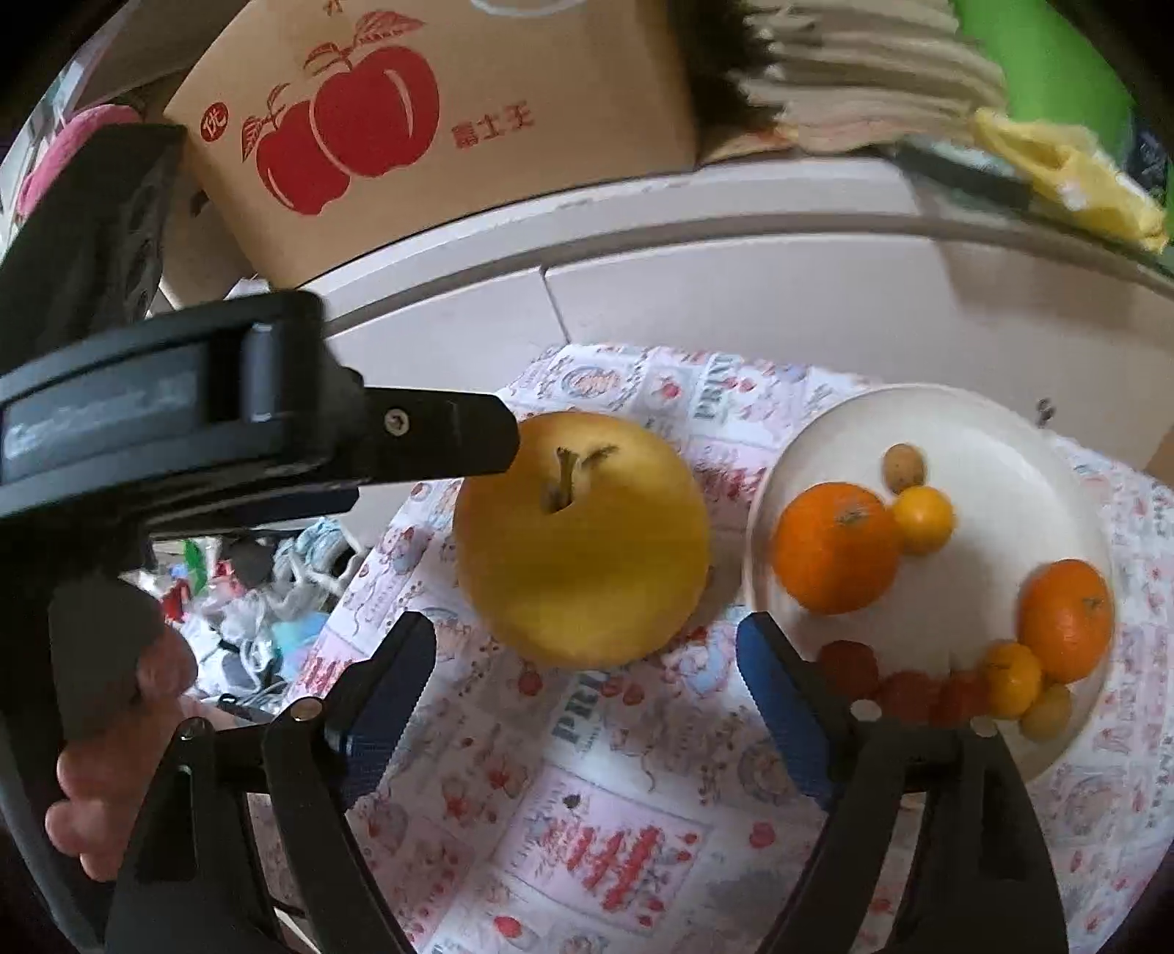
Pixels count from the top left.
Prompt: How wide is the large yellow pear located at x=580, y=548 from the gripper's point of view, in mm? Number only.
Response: 82

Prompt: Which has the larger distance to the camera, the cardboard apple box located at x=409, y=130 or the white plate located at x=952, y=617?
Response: cardboard apple box

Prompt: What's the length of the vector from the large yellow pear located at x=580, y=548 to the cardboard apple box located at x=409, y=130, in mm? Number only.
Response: 294

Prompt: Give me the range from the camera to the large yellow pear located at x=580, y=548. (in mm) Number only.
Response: 128

